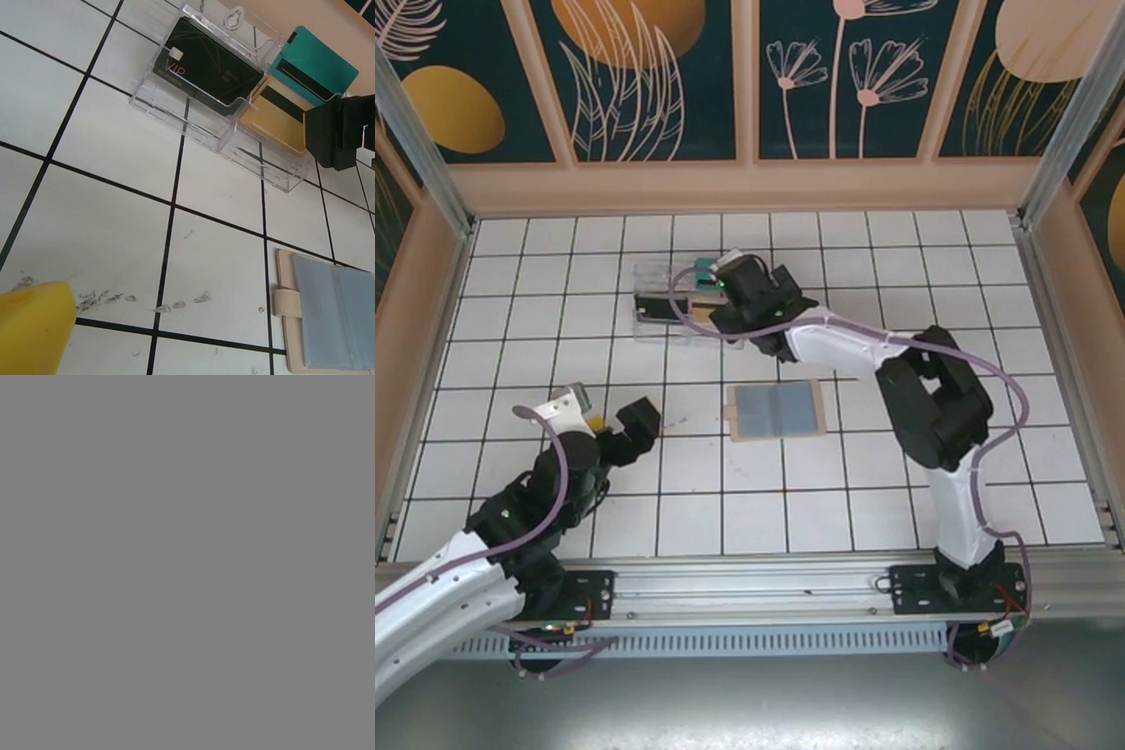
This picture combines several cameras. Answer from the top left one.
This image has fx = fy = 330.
> From fingertips to the tan-gold plastic card at x=279, y=117, what's the distance? Answer in a sentence.
The fingertips are 10.3 inches from the tan-gold plastic card at x=279, y=117.
> Needed: the hand-frame displacement taking the fingertips to the black plastic card at x=207, y=63. Tell me briefly.
About 0.9 inches left, 1.4 inches up and 9.7 inches forward.
